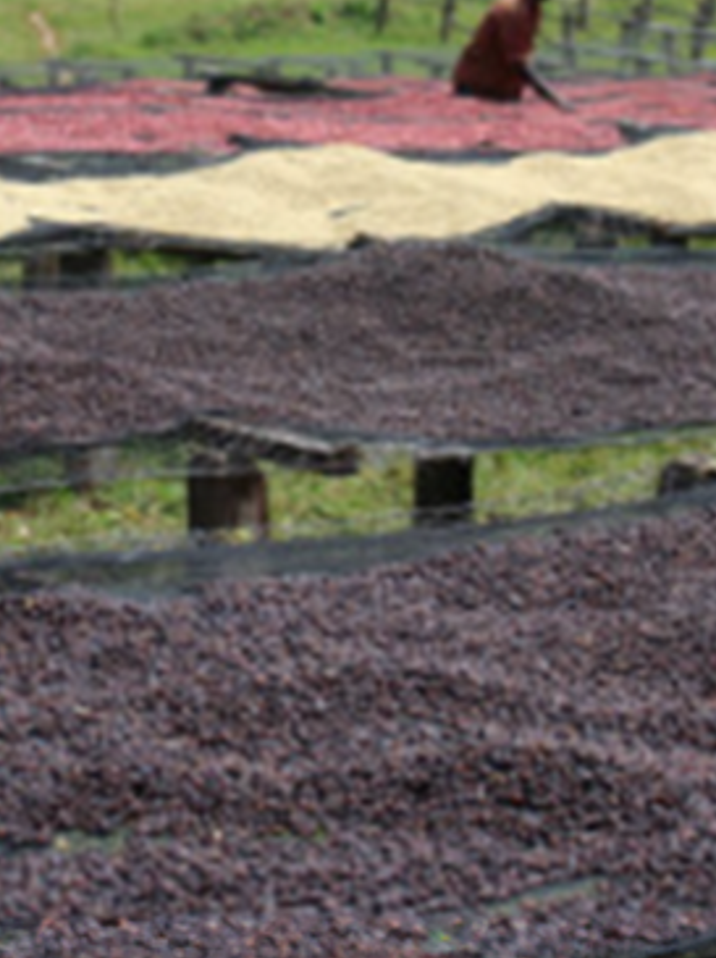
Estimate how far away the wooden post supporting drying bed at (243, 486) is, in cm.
591.4
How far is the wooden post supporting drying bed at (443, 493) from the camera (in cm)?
641.8
